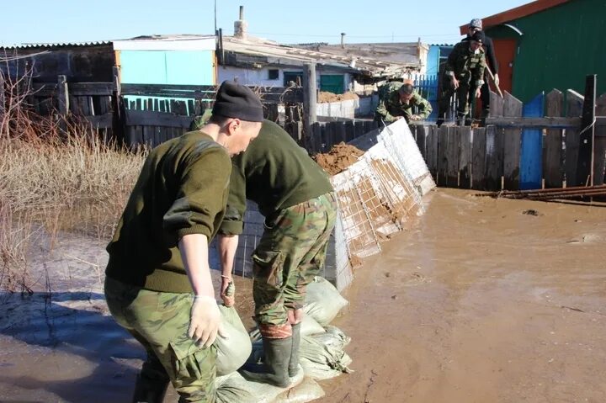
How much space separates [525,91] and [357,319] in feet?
34.9

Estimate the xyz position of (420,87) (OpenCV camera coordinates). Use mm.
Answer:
(3874, -3749, 20391)

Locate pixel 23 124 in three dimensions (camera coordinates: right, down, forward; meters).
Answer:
(-3.78, -1.05, 8.35)

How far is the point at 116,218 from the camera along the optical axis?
22.3 feet

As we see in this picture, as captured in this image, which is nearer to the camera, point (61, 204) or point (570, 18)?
point (61, 204)

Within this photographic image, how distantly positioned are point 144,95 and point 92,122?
0.92 metres

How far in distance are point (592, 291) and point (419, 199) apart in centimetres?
258

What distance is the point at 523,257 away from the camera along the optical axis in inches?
214

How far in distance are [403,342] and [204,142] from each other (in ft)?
7.32

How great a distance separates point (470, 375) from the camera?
3484mm

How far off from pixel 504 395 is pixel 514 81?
1168 centimetres

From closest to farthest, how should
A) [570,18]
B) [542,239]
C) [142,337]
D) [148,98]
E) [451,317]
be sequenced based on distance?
[142,337], [451,317], [542,239], [148,98], [570,18]

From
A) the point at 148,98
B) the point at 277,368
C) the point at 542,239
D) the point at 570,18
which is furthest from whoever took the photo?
the point at 570,18

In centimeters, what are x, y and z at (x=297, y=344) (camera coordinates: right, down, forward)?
(-3, 78, 335)

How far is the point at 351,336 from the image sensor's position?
408 centimetres

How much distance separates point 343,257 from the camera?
4.94m

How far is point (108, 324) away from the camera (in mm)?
4344

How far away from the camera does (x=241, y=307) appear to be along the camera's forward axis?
4.59 metres

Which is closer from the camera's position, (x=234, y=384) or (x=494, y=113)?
(x=234, y=384)

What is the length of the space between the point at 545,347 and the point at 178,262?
2.49m

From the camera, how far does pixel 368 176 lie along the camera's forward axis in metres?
6.04

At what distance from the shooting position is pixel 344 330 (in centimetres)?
418
